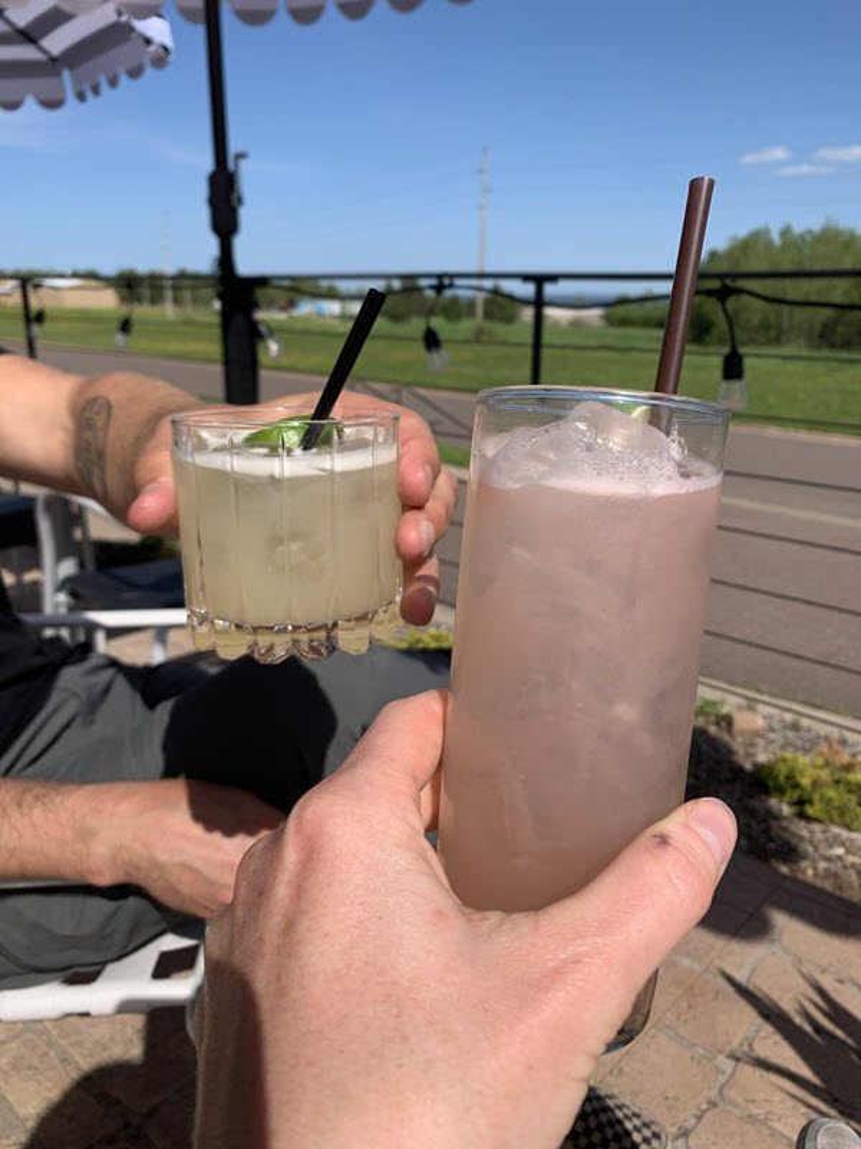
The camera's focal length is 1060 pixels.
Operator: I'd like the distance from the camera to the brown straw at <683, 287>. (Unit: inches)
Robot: 11.9in
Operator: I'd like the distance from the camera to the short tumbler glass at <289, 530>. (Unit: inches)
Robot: 13.9in
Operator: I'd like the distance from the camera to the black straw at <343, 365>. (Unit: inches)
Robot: 14.0in
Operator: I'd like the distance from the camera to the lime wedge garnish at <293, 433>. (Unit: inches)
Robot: 13.6in
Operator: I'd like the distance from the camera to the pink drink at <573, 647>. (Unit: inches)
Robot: 11.4in
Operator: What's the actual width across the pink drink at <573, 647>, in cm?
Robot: 6.8cm
